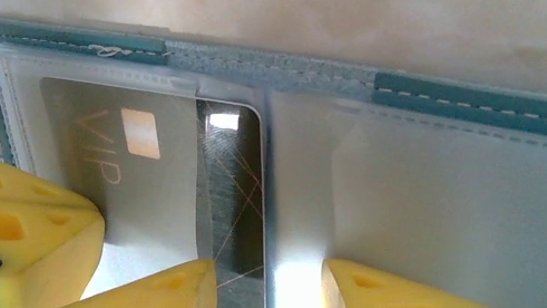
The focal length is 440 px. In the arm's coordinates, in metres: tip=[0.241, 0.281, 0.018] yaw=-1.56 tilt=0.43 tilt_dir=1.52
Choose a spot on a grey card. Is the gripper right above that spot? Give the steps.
Grey card: pixel (113, 144)
Going straight down, the gripper lands at: (280, 263)
Error right in the image ~ -0.042 m
Error up in the image ~ 0.021 m
Image right, in the arm's axes = (cos(yaw), sin(yaw)) = (cos(-1.56), sin(-1.56)) = (0.011, -1.000)
Image up, in the arm's axes = (-sin(yaw), cos(yaw)) = (1.000, 0.011)
Move = error right * image right + error up * image up = -0.042 * (0.011, -1.000) + 0.021 * (1.000, 0.011) = (0.021, 0.042) m
New position = tip + move = (0.241, 0.281) + (0.021, 0.042) = (0.262, 0.323) m
Length of the move = sqrt(0.021**2 + 0.042**2) = 0.047 m
Lined up (within 0.02 m)? 0.047 >= 0.02, so no
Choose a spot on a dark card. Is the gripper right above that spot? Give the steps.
Dark card: pixel (235, 177)
Going straight down, the gripper lands at: (280, 263)
Error right in the image ~ -0.010 m
Error up in the image ~ 0.020 m
Image right, in the arm's axes = (cos(yaw), sin(yaw)) = (cos(-1.56), sin(-1.56)) = (0.011, -1.000)
Image up, in the arm's axes = (-sin(yaw), cos(yaw)) = (1.000, 0.011)
Move = error right * image right + error up * image up = -0.010 * (0.011, -1.000) + 0.020 * (1.000, 0.011) = (0.020, 0.010) m
New position = tip + move = (0.241, 0.281) + (0.020, 0.010) = (0.261, 0.291) m
Length of the move = sqrt(0.020**2 + 0.010**2) = 0.022 m
Lined up (within 0.02 m)? 0.022 >= 0.02, so no
